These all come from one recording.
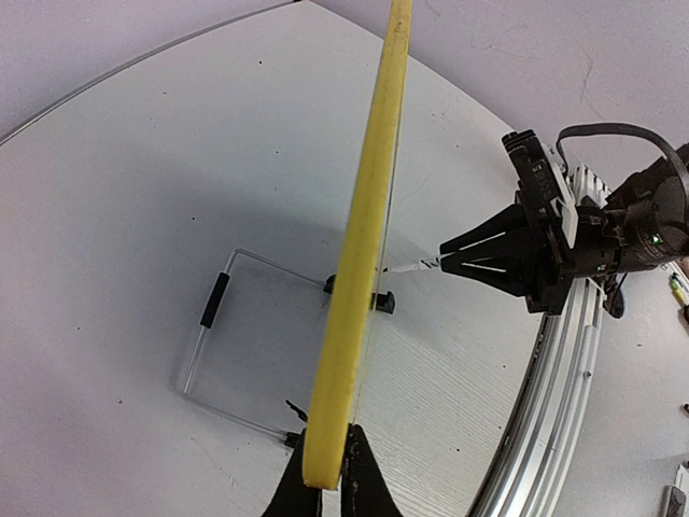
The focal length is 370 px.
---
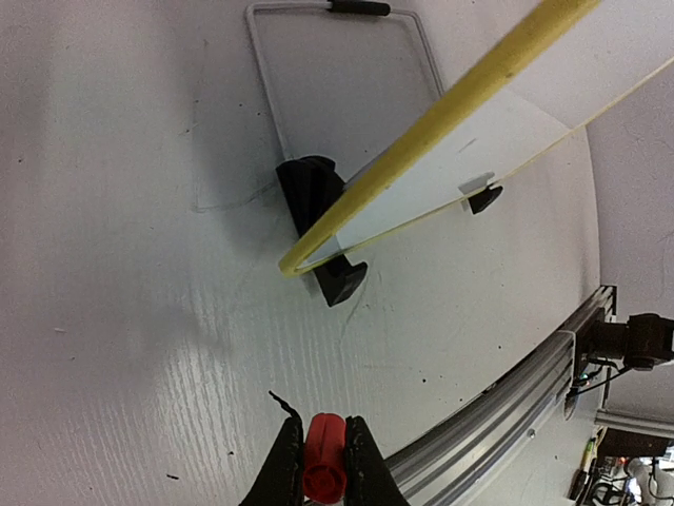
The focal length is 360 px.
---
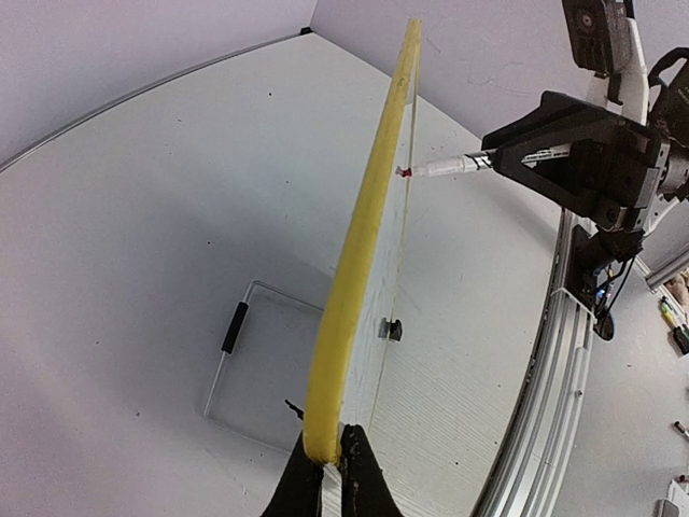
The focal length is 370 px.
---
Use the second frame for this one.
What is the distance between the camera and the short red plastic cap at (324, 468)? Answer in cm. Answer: 6.6 cm.
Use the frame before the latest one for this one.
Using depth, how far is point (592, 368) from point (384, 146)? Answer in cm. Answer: 55.7 cm.
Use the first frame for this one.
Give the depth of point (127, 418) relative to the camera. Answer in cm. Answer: 25.6 cm.
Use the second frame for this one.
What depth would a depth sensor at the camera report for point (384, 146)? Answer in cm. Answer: 22.6 cm.
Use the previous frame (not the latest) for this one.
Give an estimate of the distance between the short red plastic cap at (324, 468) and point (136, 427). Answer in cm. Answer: 11.5 cm.
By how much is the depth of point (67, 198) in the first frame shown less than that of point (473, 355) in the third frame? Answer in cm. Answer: 9.0 cm.
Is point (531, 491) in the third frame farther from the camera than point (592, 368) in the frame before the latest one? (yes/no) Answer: No.
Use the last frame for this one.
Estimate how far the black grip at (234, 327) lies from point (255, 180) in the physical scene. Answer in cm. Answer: 20.7 cm.
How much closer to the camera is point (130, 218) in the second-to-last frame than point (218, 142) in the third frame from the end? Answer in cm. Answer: 28.6 cm.
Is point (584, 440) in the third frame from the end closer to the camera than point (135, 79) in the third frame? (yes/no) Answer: Yes.
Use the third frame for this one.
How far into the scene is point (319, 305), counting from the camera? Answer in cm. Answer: 39.6 cm.
